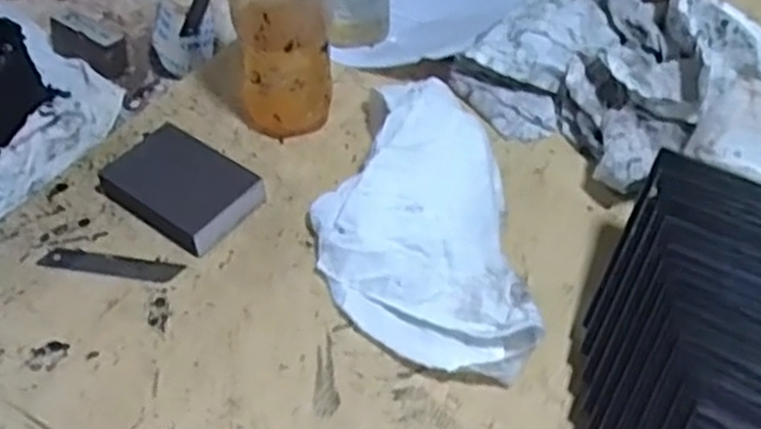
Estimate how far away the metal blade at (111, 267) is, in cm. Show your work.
Endpoints: (45, 255), (177, 274)
Physical size: about 9.4 cm
Size in the image = sqrt((177 - 45)^2 + (274 - 255)^2) = 133 px
Focal length: about 800 px
Distance from the camera = focal length * physical size / size in the image = 800 * 9.4 / 133 = 56.5 cm
